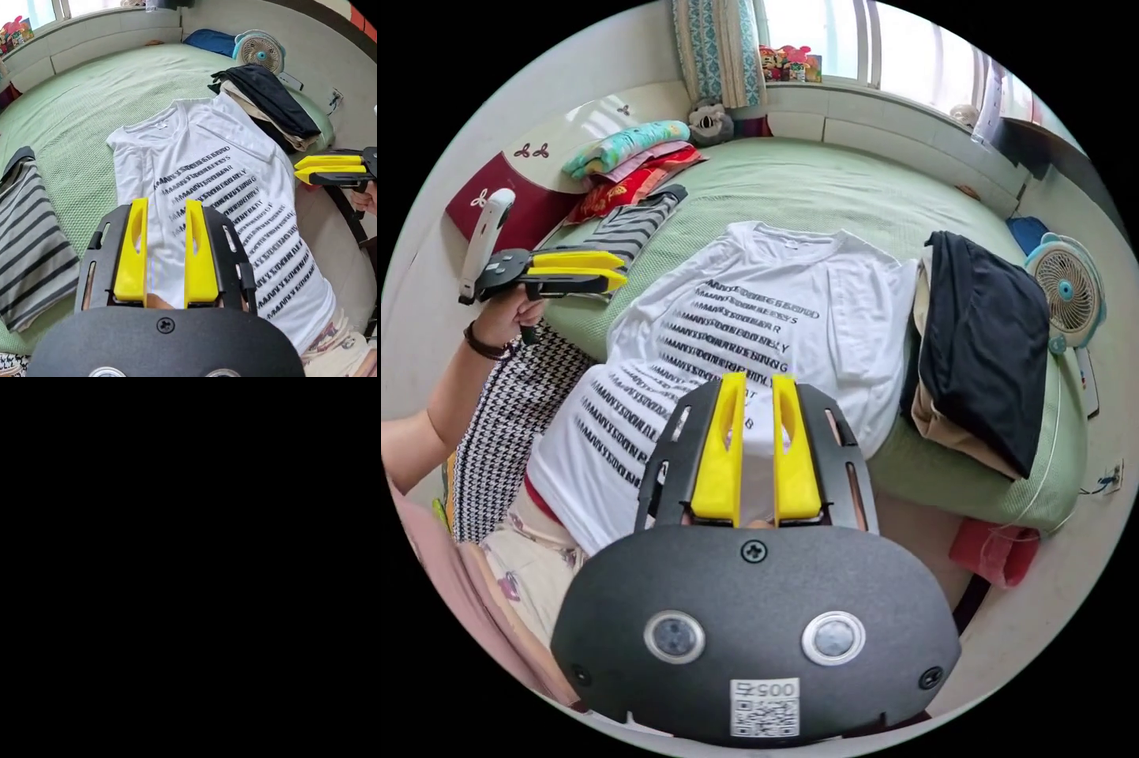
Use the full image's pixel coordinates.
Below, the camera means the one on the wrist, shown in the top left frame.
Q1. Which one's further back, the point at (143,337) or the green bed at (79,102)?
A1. It would be the green bed at (79,102).

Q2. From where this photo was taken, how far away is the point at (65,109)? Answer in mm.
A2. Close to 513 millimeters.

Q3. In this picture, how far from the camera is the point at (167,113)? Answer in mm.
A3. I'd say 504 millimeters.

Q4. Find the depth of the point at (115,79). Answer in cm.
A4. It's about 68.8 centimeters away.

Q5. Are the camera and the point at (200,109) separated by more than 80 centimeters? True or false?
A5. False.

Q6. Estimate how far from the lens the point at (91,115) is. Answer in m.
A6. Approximately 0.476 meters.

